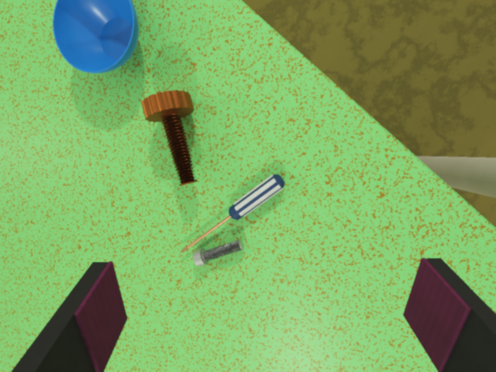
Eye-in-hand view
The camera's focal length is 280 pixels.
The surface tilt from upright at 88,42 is 42°.
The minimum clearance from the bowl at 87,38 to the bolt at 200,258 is 20 cm.
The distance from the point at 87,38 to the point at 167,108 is 14 cm.
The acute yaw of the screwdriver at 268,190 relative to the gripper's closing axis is 37°.
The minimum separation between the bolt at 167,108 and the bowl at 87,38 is 4 cm.
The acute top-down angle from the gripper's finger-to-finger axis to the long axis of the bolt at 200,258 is 21°.
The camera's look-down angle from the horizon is 76°.
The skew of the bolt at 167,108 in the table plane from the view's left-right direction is 76°.
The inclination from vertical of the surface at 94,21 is 44°.
